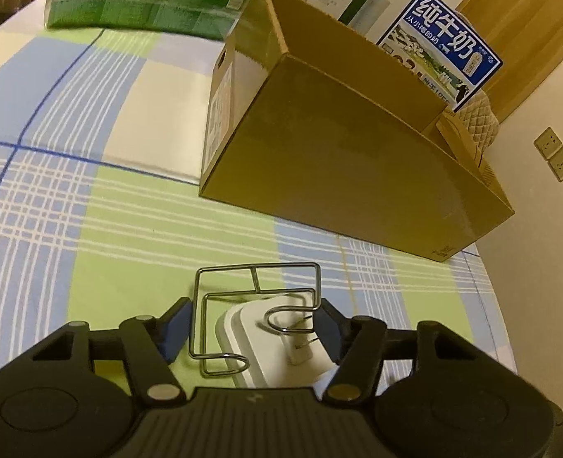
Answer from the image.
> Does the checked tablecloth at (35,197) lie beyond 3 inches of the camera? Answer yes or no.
yes
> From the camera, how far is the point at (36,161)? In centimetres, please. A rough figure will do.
approx. 16 centimetres
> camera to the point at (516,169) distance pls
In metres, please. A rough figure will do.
approx. 0.80 metres
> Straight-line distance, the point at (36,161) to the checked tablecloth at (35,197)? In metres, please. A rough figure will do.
approx. 0.03 metres
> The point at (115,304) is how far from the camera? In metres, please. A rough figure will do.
approx. 0.15 metres
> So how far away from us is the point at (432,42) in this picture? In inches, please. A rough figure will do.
approx. 19 inches
